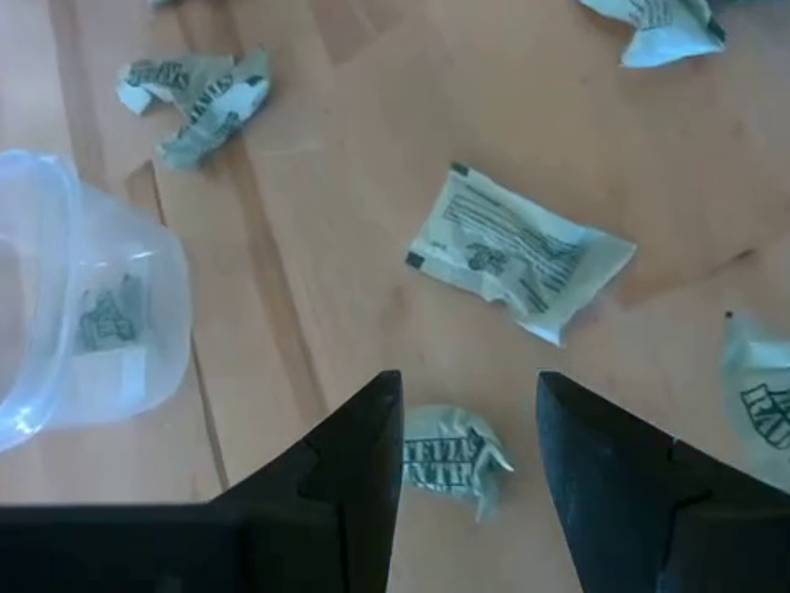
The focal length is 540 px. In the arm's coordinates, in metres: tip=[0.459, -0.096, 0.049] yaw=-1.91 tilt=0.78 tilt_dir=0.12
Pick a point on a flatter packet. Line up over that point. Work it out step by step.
Flatter packet: pixel (517, 252)
Where the gripper would land: (513, 412)
Gap right in the image ≈ 0.006 m
Gap up in the image ≈ 0.040 m
Image right, in the arm's axes = (cos(yaw), sin(yaw)) = (cos(-1.91), sin(-1.91)) = (-0.333, -0.943)
Image up, in the arm's axes = (-sin(yaw), cos(yaw)) = (0.943, -0.333)
Move = gap right × image right + gap up × image up = 0.006 × (-0.333, -0.943) + 0.040 × (0.943, -0.333) = (0.036, -0.019) m
Target = tip + move = (0.459, -0.096) + (0.036, -0.019) = (0.495, -0.115) m
Length of the move = √(0.036² + (-0.019)²) = 0.041 m
Lined up before moving (within 0.02 m)? 0.041 ≥ 0.02, so no
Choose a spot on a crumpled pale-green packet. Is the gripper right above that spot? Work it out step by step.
Crumpled pale-green packet: pixel (448, 462)
Where the gripper would land: (513, 412)
Gap right in the image ≈ -0.016 m
Gap up in the image ≈ -0.012 m
Image right, in the arm's axes = (cos(yaw), sin(yaw)) = (cos(-1.91), sin(-1.91)) = (-0.333, -0.943)
Image up, in the arm's axes = (-sin(yaw), cos(yaw)) = (0.943, -0.333)
Move = gap right × image right + gap up × image up = -0.016 × (-0.333, -0.943) + (-0.012) × (0.943, -0.333) = (-0.006, 0.019) m
Target = tip + move = (0.459, -0.096) + (-0.006, 0.019) = (0.453, -0.077) m
Length of the move = √((-0.006)² + 0.019²) = 0.01992 m
Lined up (within 0.02 m)? 0.01992 < 0.02, so yes
